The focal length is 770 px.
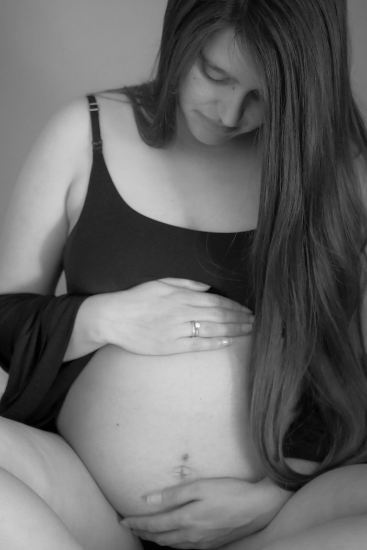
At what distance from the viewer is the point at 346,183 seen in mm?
1191

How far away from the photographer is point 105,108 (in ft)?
4.28

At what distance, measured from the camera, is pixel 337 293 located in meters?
1.19

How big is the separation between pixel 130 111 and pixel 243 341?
1.48ft

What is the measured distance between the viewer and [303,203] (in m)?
1.14

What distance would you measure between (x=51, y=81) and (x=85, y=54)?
0.44ft

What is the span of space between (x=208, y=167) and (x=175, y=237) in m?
0.18

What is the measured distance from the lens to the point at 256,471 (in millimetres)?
1164

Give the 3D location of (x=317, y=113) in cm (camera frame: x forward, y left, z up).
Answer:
(111, -19, 23)

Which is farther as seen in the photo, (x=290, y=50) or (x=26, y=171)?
(x=26, y=171)

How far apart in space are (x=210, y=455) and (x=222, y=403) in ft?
0.25

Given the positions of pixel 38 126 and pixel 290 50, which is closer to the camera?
pixel 290 50

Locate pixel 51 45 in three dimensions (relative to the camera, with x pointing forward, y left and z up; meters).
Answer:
(2.38, 0.41, 0.71)

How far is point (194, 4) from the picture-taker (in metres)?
1.12

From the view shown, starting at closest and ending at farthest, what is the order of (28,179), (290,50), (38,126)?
(290,50) → (28,179) → (38,126)

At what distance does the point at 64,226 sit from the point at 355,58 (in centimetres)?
162

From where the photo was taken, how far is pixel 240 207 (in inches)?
49.8

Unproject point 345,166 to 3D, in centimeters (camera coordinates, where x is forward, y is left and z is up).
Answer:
(119, -25, 17)

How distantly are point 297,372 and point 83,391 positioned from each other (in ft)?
1.05

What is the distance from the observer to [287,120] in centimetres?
110

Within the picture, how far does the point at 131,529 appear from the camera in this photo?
1147 millimetres

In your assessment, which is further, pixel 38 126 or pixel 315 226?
pixel 38 126

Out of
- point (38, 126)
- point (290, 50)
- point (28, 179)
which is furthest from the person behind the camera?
point (38, 126)
